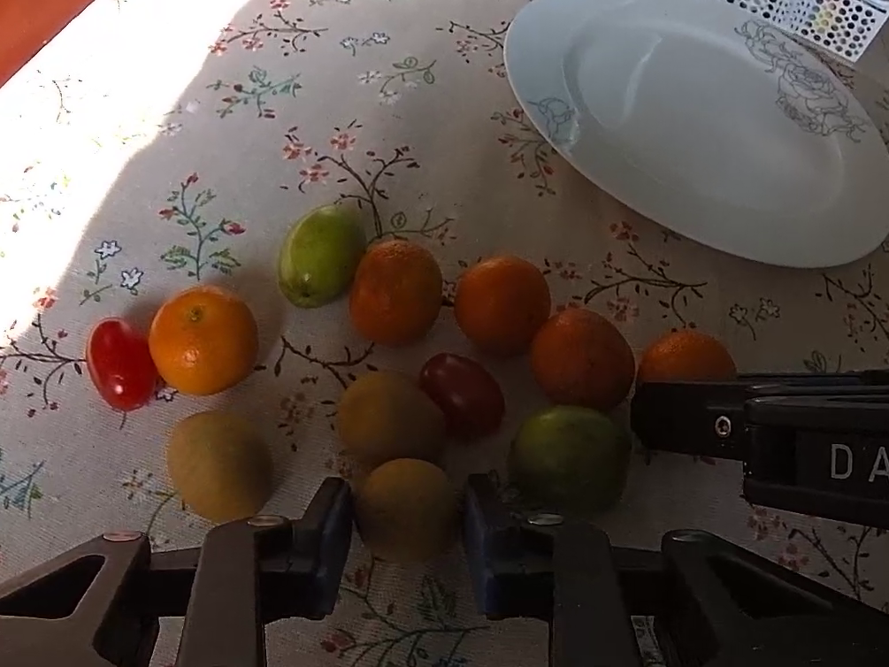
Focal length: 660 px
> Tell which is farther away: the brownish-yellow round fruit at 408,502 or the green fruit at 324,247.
the green fruit
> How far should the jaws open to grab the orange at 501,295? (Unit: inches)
roughly 1.1 inches
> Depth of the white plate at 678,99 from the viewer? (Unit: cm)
roughly 28.4 centimetres
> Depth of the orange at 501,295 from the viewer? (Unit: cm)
roughly 19.1 centimetres
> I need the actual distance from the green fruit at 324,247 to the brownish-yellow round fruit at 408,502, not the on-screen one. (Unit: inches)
roughly 3.5 inches
